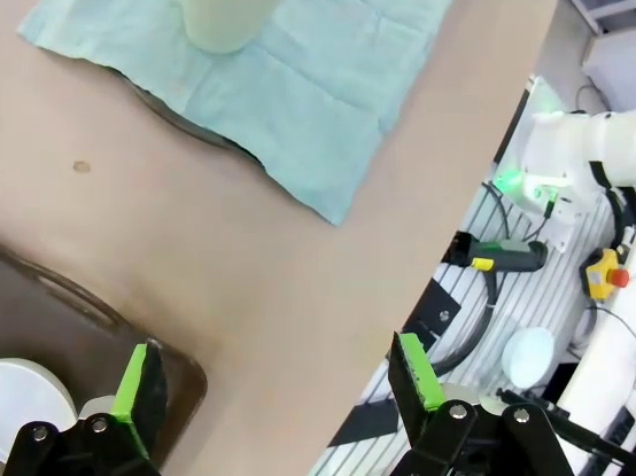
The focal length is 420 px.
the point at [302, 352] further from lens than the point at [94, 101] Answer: yes
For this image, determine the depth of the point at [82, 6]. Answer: around 27.7 cm
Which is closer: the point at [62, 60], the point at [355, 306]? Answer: the point at [62, 60]
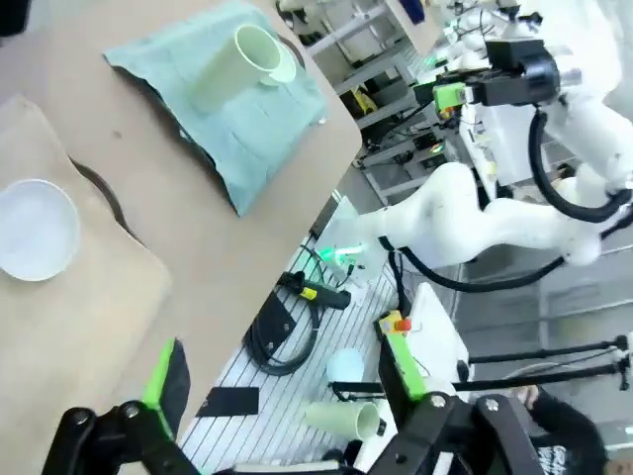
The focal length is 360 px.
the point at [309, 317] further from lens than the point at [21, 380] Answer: yes
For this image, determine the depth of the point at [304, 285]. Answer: around 82.0 cm
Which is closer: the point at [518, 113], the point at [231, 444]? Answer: the point at [231, 444]
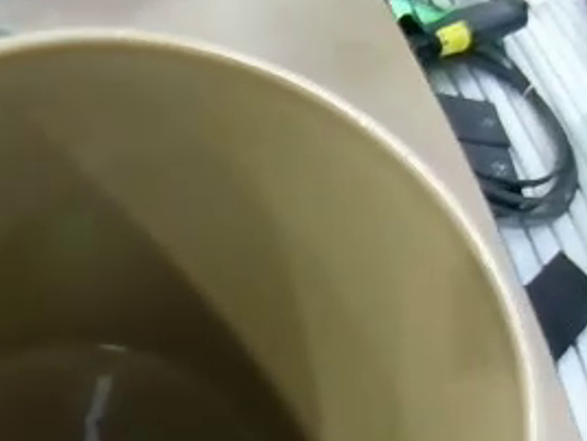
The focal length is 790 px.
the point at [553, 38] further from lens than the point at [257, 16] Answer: yes
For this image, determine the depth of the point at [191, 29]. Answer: around 52.0 cm
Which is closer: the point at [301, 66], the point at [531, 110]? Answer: the point at [301, 66]
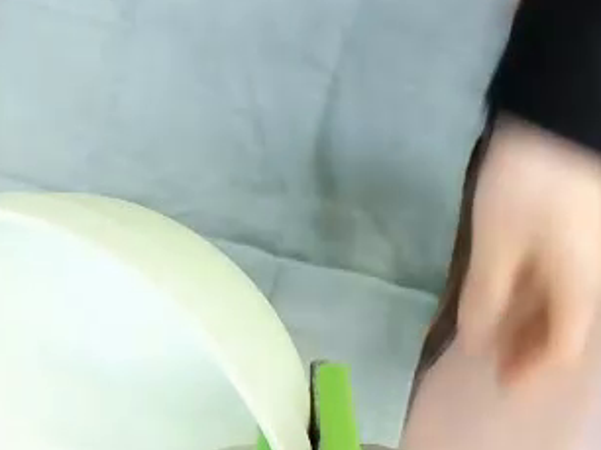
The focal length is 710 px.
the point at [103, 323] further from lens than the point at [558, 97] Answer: no
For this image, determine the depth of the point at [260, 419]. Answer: around 11.1 cm
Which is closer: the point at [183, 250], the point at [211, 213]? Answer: the point at [183, 250]
